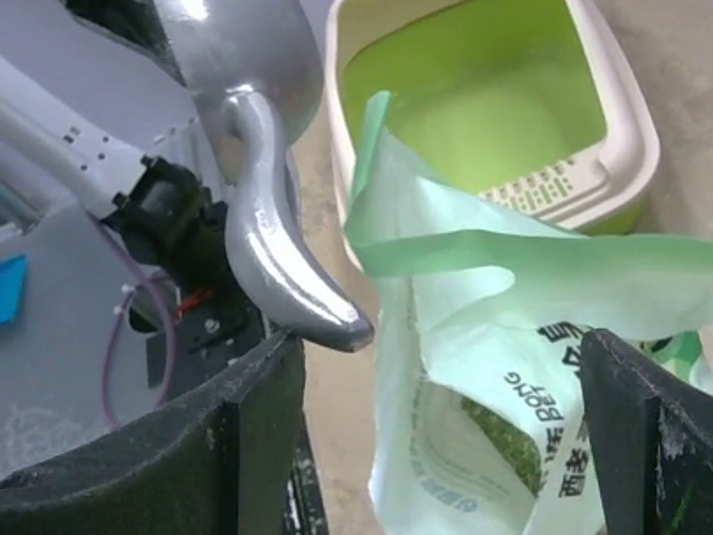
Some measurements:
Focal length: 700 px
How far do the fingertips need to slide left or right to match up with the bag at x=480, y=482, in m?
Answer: right by 0.018 m
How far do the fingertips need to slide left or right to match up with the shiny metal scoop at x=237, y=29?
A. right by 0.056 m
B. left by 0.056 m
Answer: B
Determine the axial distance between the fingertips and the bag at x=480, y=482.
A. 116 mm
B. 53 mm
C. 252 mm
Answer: B
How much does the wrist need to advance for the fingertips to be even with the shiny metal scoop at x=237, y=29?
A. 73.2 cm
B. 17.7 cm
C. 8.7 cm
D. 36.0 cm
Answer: C
